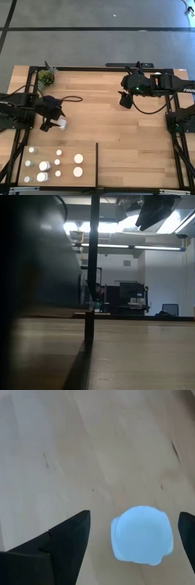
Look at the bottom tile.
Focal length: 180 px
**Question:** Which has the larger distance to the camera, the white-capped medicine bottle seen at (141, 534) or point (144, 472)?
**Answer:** Point (144, 472)

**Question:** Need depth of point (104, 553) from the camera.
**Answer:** 0.199m

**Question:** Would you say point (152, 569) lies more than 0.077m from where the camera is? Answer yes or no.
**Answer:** Yes

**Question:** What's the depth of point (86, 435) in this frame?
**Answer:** 0.253m

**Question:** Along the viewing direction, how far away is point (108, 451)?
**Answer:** 0.239m

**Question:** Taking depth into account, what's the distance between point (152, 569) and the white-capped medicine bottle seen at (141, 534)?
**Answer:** 0.093m

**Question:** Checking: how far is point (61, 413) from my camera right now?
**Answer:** 0.273m

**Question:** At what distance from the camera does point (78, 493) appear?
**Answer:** 0.228m

